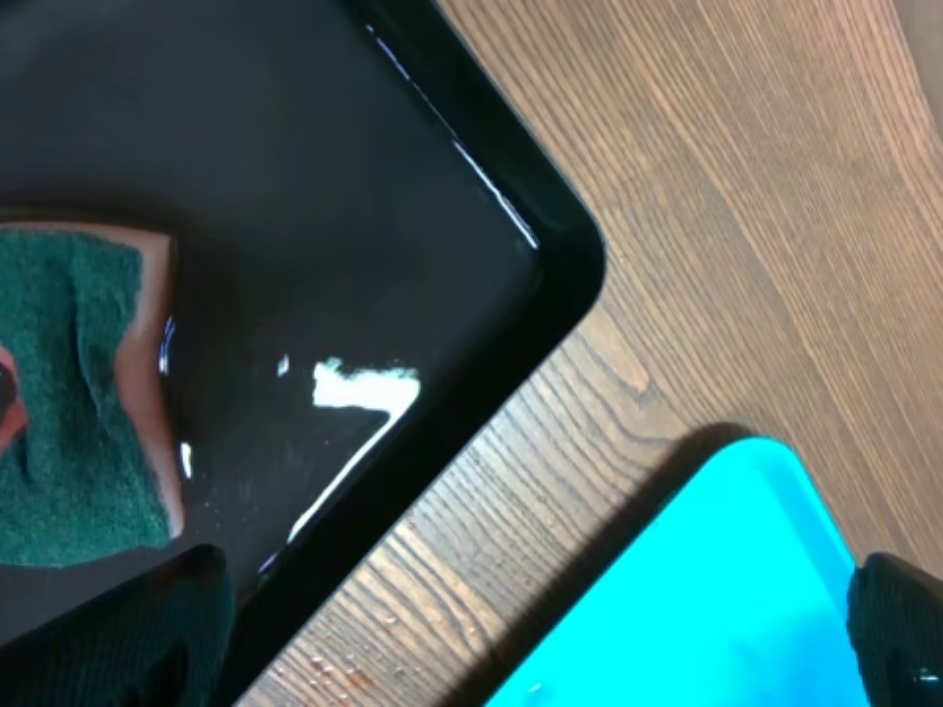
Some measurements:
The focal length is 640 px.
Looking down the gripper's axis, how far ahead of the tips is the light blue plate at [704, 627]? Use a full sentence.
The approach depth from the fingertips to the light blue plate is about 0.165 m.
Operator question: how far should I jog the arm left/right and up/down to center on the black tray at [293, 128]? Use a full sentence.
Getting the TCP in line with the black tray takes 0.081 m to the left and 0.047 m up.
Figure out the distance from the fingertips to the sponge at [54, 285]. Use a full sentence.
The sponge sits 0.149 m from the gripper's fingertips.
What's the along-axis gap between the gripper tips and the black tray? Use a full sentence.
Along where the gripper points, the separation between its tips and the black tray is 0.150 m.
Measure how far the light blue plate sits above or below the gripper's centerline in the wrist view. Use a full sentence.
Aligning the fingers with the light blue plate, as seen in the wrist camera, takes a vertical move of 0.202 m down.
